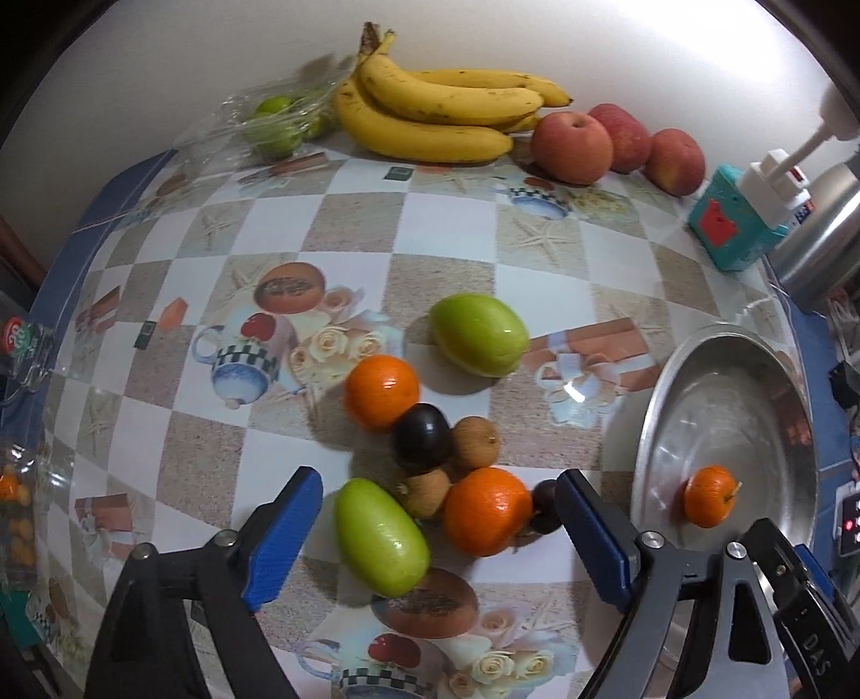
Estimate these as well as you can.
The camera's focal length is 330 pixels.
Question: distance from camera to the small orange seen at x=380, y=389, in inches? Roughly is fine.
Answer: 6 in.

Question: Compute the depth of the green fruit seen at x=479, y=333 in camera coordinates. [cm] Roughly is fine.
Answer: 15 cm.

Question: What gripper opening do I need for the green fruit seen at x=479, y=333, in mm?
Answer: 52 mm.

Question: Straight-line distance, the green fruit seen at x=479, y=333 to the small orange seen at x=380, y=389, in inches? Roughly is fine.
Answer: 2 in.

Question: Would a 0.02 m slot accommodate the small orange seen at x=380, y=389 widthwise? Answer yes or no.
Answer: No.

